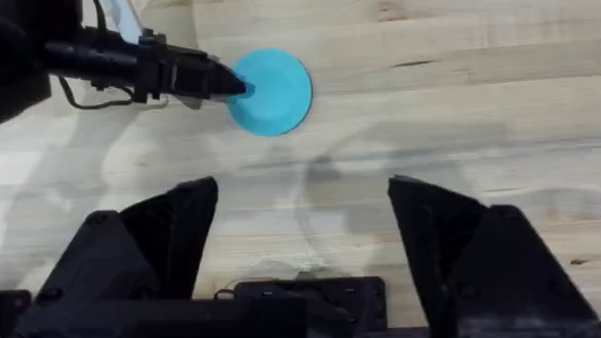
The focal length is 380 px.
For this image, determine the depth of the spot at <283, 90>. Answer: 19.4 inches.
How far away does the spot at <270, 218> sit from the point where this was shot? Answer: 20.0 inches.
Guess how far the spot at <50, 110> is from the lens. Answer: 20.7 inches.
distance camera the spot at <598, 44> Answer: 18.2 inches.
What is the depth value of the spot at <199, 277>? Answer: 20.4 inches.
